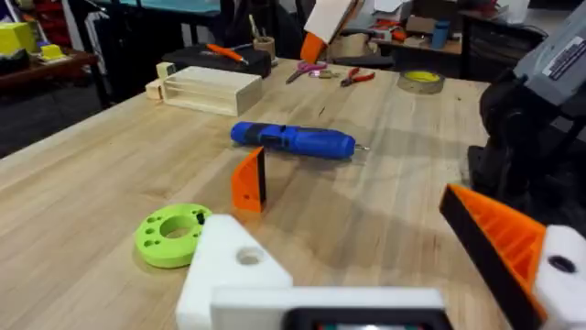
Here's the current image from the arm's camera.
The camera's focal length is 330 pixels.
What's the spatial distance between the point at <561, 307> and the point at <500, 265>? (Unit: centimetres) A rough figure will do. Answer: Around 4cm
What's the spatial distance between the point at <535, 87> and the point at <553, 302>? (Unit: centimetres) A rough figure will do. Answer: Around 33cm
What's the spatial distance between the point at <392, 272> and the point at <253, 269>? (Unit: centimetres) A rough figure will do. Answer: Around 26cm
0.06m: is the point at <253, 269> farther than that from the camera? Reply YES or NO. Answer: YES
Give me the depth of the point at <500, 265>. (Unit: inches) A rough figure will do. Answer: Around 6in
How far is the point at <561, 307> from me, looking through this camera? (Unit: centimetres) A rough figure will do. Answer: Around 12cm
